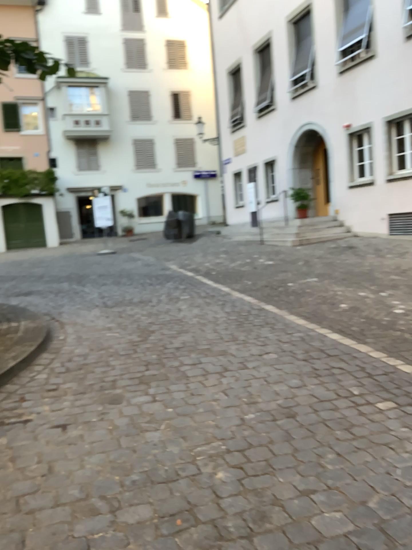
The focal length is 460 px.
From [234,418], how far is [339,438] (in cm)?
64

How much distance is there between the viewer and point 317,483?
2.21 m

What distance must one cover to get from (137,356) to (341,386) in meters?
1.77

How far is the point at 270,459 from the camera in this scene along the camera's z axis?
242 cm

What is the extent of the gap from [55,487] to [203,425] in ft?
3.06

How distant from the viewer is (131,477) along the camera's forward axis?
7.48ft

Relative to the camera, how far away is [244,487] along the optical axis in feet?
7.18

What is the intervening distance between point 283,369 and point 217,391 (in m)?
0.71

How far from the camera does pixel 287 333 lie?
4.86 m

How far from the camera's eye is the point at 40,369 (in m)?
3.78

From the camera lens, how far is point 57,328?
4.95m

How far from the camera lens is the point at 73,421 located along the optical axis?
2.88m

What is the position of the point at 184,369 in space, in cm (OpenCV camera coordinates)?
(-17, 82, 379)

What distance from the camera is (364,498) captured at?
2104 mm

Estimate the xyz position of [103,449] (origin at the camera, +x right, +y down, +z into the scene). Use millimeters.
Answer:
(-560, 988, 2537)

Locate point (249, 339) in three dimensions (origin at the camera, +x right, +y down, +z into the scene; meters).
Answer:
(0.44, 0.71, 4.64)

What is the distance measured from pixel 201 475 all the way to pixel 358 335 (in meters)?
2.92
